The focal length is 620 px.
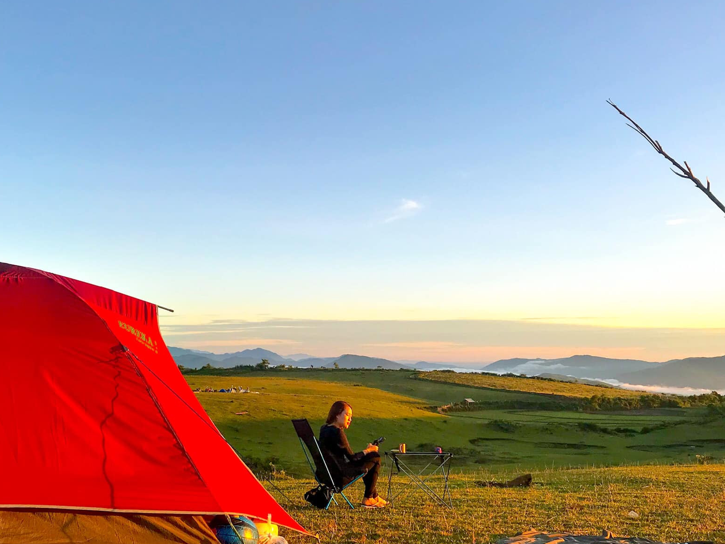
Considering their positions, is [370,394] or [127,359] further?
[370,394]

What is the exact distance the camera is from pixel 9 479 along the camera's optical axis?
18.6 feet

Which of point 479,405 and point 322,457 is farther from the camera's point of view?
point 479,405

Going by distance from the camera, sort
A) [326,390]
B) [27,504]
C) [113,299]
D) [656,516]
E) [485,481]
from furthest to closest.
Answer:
[326,390] → [485,481] → [656,516] → [113,299] → [27,504]

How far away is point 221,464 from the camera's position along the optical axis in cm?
645

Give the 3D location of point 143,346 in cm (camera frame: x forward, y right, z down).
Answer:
(723, -261, 90)

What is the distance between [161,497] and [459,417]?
3249cm

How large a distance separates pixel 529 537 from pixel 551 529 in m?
0.76

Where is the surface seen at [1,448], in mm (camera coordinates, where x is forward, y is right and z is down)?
(5747, -3466, 1700)

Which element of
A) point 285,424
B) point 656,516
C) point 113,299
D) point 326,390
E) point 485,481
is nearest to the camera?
point 113,299

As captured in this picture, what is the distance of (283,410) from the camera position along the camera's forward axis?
29536 mm

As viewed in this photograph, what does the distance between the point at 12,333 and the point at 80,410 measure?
1081mm

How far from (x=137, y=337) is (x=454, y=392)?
51.9m

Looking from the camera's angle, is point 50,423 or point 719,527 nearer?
point 50,423

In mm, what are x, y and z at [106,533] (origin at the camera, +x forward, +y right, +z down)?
(6108, -2599, 2660)

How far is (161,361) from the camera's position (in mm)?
7794

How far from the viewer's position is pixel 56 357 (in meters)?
6.17

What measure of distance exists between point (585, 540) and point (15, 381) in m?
6.69

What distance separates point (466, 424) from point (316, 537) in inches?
1067

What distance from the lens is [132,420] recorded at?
611 cm

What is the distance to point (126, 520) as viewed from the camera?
6186mm

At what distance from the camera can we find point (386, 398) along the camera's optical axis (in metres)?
44.5

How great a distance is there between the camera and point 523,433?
3129 centimetres
